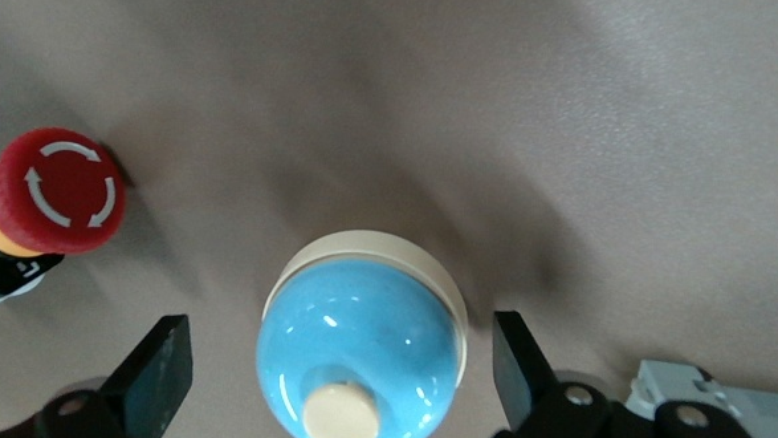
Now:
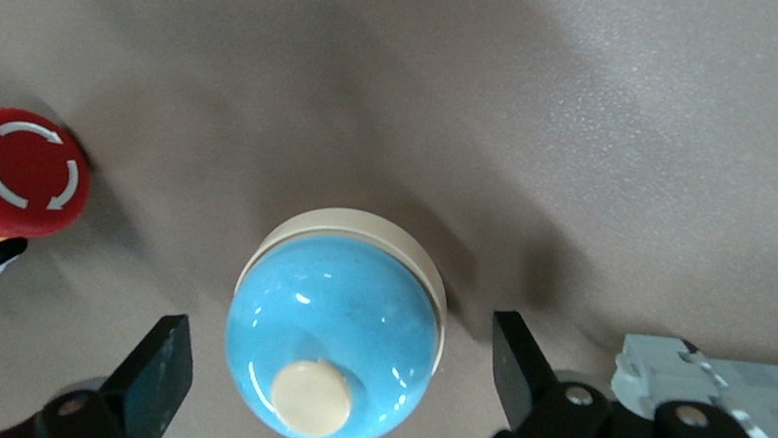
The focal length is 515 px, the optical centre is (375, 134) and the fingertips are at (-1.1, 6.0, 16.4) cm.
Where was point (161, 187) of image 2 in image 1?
[194, 204]
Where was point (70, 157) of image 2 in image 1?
[108, 174]
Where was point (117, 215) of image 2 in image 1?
[150, 229]
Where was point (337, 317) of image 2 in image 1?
[365, 340]
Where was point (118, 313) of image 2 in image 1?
[150, 322]
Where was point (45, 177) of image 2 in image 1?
[86, 195]
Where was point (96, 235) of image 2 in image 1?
[129, 247]
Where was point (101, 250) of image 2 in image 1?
[134, 261]
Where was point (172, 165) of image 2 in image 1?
[205, 182]
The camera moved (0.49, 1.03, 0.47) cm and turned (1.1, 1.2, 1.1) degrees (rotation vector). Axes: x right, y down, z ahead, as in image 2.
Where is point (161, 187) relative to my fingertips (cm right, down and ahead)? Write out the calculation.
Same point in image 1: (194, 204)
Lens distortion: small
Without the rotation = (194, 204) rotated by (-1.1, -1.2, -1.1) degrees = (183, 218)
Parallax in y = 218 − 187 = 31 px
Pixels from centre = 218 − 134 = 84 px
Depth = (focal length × move down − pixels from centre × move ahead) ÷ parallax = (515 × 1.03 − 84 × 0.47) ÷ 31 = (530.45 − 39.48) ÷ 31 = 490.97 ÷ 31 = 15.8 cm
Right of the camera = (x − centre x) × depth ÷ focal length = (161 − 375) × 15.8 ÷ 515 = -6.6 cm
Down from the camera = (y − centre y) × depth ÷ focal length = (187 − 134) × 15.8 ÷ 515 = 1.6 cm
Offset = (right, down, depth) − fingertips = (-6.6, 1.6, 15.8) − (-1.1, 6.0, 16.4) = (-5.5, -4.4, -0.6) cm
If I closed now, would that point be between the fingertips? no
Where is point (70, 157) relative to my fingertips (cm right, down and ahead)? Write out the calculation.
Same point in image 1: (108, 174)
Lens distortion: small
Without the rotation = (108, 174) rotated by (-1.1, -1.2, -1.1) degrees = (95, 190)
Parallax in y = 190 − 157 = 33 px
Pixels from centre = 190 − 134 = 56 px
Depth = (focal length × move down − pixels from centre × move ahead) ÷ parallax = (515 × 1.03 − 56 × 0.47) ÷ 33 = (530.45 − 26.32) ÷ 33 = 504.13 ÷ 33 = 15.3 cm
Right of the camera = (x − centre x) × depth ÷ focal length = (70 − 375) × 15.3 ÷ 515 = -9.1 cm
Down from the camera = (y − centre y) × depth ÷ focal length = (157 − 134) × 15.3 ÷ 515 = 0.7 cm
Offset = (right, down, depth) − fingertips = (-9.1, 0.7, 15.3) − (-1.1, 6.0, 16.4) = (-8.0, -5.3, -1.1) cm
If I closed now, would that point be between the fingertips? no
